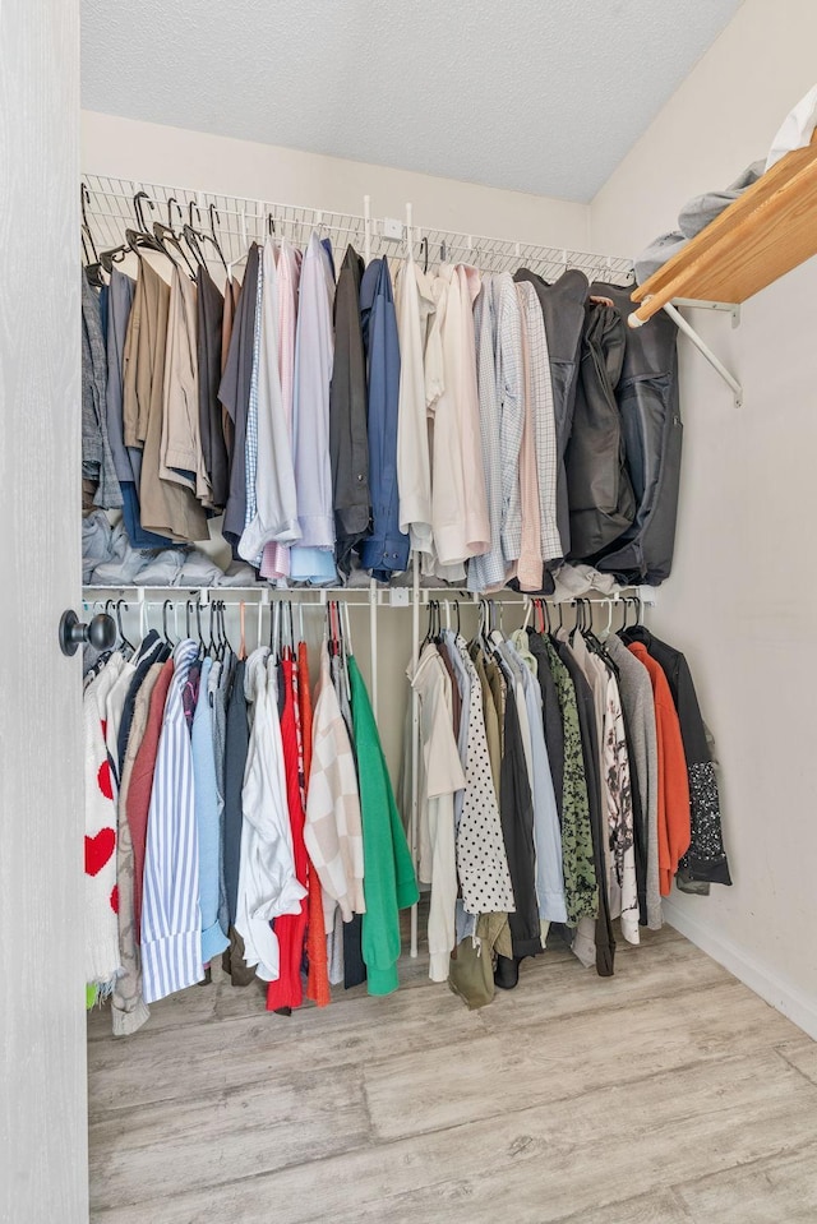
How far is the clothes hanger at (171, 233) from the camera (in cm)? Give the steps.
Endpoints: (173, 195), (193, 280)
Real size ≈ 23.2 cm
Size in pixels = sqrt((193 - 173)^2 + (280 - 195)^2) = 87 px
Focal length ≈ 610 px
Distance = focal length * real size / size in pixels = 610 * 23.2 / 87 = 162.7 cm
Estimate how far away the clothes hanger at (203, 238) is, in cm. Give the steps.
Endpoints: (211, 203), (228, 277)
Real size ≈ 20.4 cm
Size in pixels = sqrt((228 - 211)^2 + (277 - 203)^2) = 76 px
Distance = focal length * real size / size in pixels = 610 * 20.4 / 76 = 163.7 cm
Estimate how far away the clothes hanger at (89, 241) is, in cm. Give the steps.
Endpoints: (82, 183), (95, 286)
Real size ≈ 29.0 cm
Size in pixels = sqrt((95 - 82)^2 + (286 - 183)^2) = 104 px
Distance = focal length * real size / size in pixels = 610 * 29.0 / 104 = 170.1 cm
